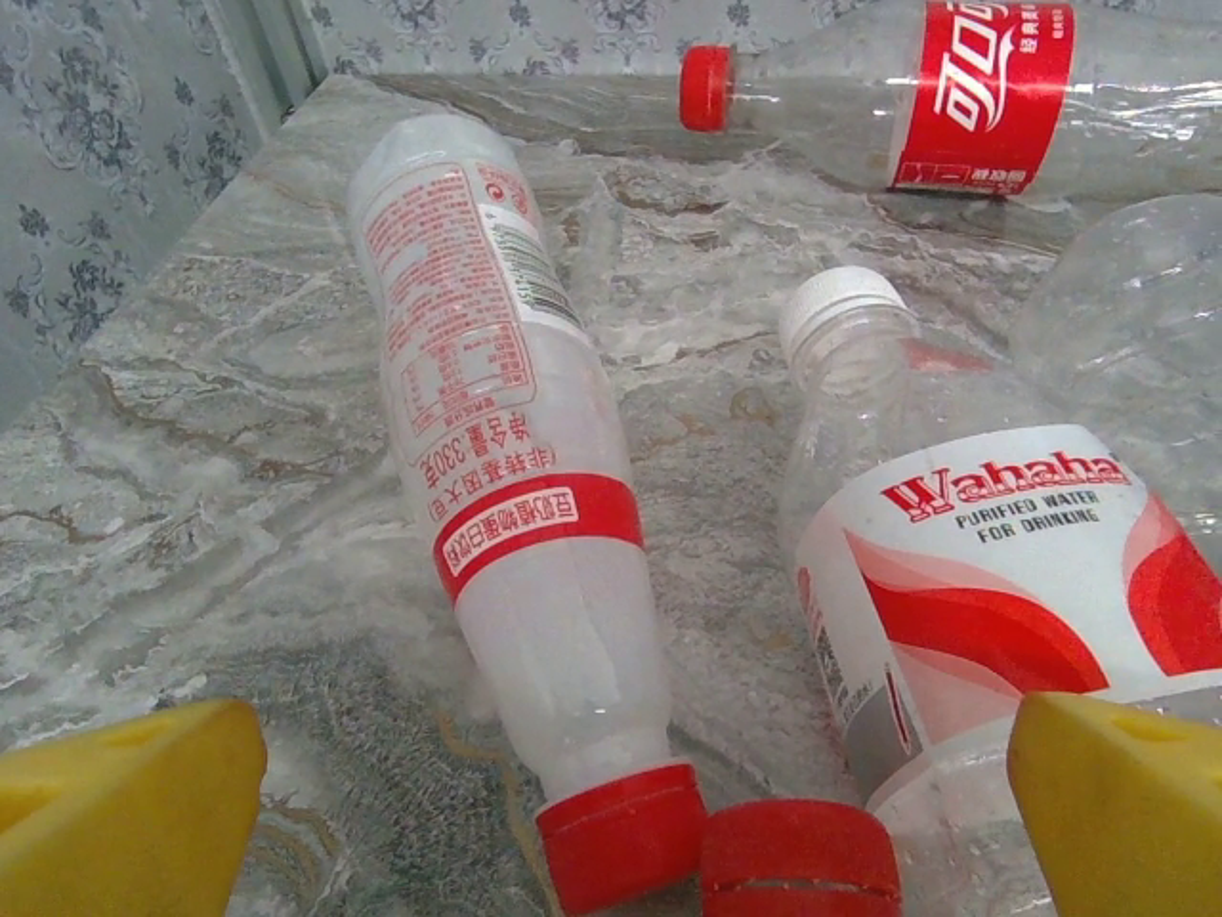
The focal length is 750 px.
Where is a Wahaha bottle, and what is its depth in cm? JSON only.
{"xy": [993, 612], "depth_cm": 11.3}
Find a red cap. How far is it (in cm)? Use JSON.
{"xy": [623, 837], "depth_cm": 13.0}
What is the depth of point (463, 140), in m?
0.207
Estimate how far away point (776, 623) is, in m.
0.178
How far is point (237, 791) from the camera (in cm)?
8.9
